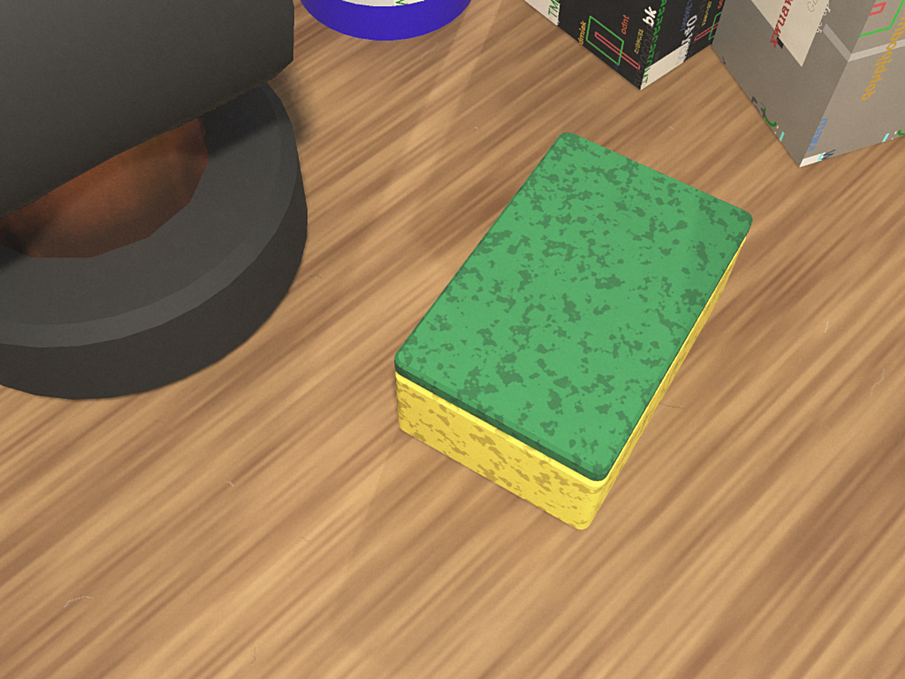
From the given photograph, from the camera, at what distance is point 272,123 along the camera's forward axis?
0.283 meters

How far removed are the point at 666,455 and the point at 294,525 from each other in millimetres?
100

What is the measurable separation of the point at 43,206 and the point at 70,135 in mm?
36

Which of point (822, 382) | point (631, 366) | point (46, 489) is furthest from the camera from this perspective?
point (822, 382)

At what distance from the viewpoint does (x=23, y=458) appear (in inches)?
10.50

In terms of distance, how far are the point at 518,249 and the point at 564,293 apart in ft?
0.057

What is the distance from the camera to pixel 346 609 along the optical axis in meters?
0.247

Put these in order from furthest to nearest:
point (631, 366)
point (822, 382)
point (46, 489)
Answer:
1. point (822, 382)
2. point (46, 489)
3. point (631, 366)

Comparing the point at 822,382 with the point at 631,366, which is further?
the point at 822,382

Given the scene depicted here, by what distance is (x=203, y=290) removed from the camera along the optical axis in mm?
256

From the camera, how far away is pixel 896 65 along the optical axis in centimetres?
29.6

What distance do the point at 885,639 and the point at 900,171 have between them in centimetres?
15.4

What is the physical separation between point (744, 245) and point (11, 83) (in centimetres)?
20.8

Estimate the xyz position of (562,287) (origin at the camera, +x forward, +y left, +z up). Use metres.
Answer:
(0.253, -0.028, 0.013)

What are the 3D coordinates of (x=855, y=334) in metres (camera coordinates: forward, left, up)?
(0.291, -0.116, 0.001)

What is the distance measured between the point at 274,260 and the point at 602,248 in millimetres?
88

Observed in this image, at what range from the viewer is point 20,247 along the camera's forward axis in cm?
25.6

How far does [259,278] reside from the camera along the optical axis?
0.271 meters

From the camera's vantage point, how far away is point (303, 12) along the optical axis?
1.177ft

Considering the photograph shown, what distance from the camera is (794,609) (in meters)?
0.249

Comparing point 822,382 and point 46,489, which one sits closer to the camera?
point 46,489

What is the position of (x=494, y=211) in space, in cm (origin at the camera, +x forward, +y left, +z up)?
(31.3, -1.3, 4.0)
